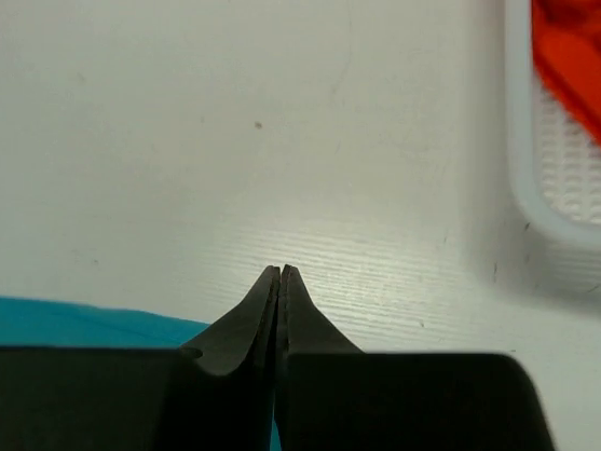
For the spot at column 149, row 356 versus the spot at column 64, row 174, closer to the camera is the spot at column 149, row 356.
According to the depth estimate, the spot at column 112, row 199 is 38 cm from the camera.
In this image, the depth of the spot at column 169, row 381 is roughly 3 cm.
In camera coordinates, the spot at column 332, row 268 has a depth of 33 cm.
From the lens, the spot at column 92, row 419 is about 3 cm away.
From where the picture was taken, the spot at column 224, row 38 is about 41 cm away.
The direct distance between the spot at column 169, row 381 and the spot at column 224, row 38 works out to 43 cm.
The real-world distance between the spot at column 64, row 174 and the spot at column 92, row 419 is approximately 43 cm.
